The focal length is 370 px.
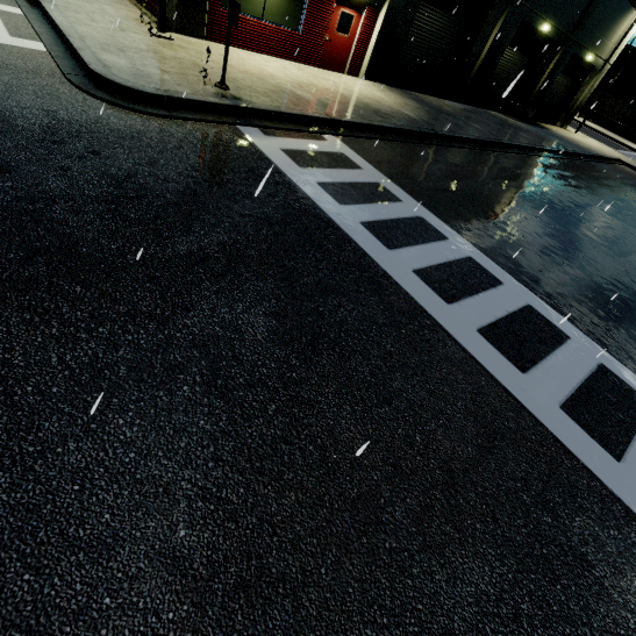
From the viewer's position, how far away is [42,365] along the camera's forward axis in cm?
311

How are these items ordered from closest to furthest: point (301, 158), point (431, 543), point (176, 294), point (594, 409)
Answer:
point (431, 543) → point (176, 294) → point (594, 409) → point (301, 158)

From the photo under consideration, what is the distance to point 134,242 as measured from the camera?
4.48 meters

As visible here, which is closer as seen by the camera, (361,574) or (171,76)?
(361,574)

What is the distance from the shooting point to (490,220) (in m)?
8.94

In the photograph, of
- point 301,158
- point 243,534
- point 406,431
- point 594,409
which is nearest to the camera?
point 243,534

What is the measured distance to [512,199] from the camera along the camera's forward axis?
10887 mm

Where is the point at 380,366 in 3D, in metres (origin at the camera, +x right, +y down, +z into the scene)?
(0.73, 0.56, 4.25)

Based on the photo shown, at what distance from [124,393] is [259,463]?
1250 mm

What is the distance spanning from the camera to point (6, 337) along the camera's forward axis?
3.19 meters

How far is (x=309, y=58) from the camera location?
14.1 m

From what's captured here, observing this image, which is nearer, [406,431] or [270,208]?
[406,431]

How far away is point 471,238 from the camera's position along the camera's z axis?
774cm

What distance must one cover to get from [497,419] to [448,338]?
1.22 m

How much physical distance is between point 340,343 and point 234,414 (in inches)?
59.8

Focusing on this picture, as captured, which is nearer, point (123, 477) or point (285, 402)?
point (123, 477)

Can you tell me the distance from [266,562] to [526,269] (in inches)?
287

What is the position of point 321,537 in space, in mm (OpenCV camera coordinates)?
(32, 1633, 2814)

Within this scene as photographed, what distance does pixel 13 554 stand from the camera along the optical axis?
89.8 inches

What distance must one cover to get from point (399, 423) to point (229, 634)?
2.16m

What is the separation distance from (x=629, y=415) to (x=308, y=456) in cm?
479

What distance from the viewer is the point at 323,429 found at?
3.46 meters

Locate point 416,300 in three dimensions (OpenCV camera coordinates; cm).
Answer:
(147, -26, 544)
